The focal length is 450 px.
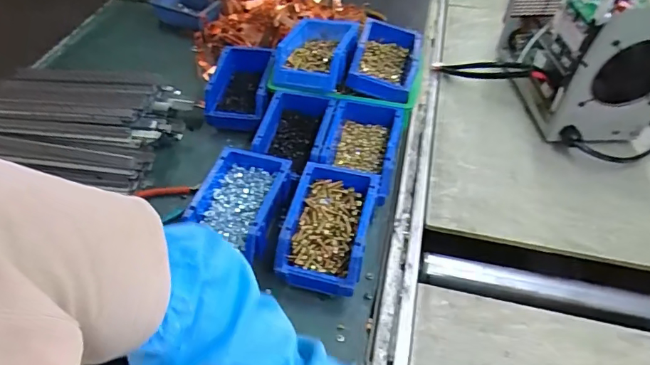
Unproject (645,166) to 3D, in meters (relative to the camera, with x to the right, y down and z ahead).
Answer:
(0.497, -0.026, 0.741)

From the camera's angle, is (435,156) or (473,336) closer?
(473,336)

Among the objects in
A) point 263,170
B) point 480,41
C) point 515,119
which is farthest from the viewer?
point 480,41

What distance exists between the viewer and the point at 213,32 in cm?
96.6

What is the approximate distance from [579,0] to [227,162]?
1.966 ft

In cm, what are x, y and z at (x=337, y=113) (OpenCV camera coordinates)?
(1.8, -10.9, 71.5)

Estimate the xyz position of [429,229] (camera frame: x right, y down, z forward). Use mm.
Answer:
(150, 68, 668)

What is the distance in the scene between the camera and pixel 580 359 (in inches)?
21.32

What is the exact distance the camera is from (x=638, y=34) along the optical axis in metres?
0.63

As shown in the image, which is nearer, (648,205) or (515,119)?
(648,205)

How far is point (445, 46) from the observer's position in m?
0.99

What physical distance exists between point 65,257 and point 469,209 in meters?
0.58

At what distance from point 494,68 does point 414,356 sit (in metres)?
0.56

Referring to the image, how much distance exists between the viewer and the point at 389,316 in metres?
0.57

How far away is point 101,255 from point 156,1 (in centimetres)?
95.7

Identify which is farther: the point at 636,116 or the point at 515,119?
the point at 515,119

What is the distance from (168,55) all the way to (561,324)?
87.6 cm

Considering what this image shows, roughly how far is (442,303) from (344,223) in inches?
6.25

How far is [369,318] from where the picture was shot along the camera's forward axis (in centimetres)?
54.6

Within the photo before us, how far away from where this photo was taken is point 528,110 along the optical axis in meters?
0.85

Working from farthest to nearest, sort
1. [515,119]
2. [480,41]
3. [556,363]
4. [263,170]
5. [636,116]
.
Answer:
[480,41]
[515,119]
[636,116]
[263,170]
[556,363]

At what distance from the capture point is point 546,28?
80.7 cm

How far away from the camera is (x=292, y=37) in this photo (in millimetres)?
795
